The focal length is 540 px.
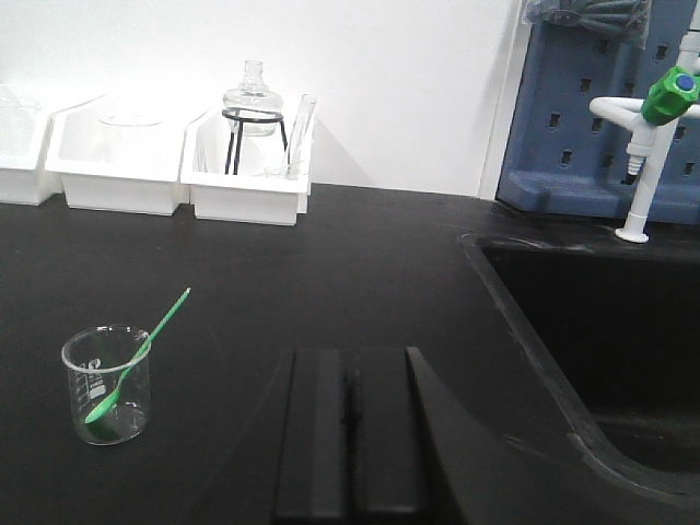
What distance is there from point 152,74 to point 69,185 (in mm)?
248

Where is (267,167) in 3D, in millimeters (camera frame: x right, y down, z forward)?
(-112, -106, 739)

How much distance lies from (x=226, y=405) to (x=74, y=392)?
0.10 metres

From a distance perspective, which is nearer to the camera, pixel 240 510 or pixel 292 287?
pixel 240 510

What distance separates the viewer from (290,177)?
0.74 meters

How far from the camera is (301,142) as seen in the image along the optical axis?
0.69 meters

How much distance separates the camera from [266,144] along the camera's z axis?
726 millimetres

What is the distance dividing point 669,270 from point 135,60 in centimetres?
82.7

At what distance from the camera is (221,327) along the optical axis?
0.47 meters

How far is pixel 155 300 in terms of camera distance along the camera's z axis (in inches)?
19.71

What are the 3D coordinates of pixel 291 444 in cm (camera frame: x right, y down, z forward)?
(-0.9, 3.1, 8.4)

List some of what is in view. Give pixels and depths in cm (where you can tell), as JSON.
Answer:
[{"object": "green spoon", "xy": [132, 362], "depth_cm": 32.4}, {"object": "white tap", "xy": [649, 153]}, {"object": "sink basin", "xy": [613, 328], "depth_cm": 78.2}]

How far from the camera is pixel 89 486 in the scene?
30.8 cm

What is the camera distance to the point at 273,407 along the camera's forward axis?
0.313ft

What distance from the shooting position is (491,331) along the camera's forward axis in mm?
511

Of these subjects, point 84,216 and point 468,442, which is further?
point 84,216
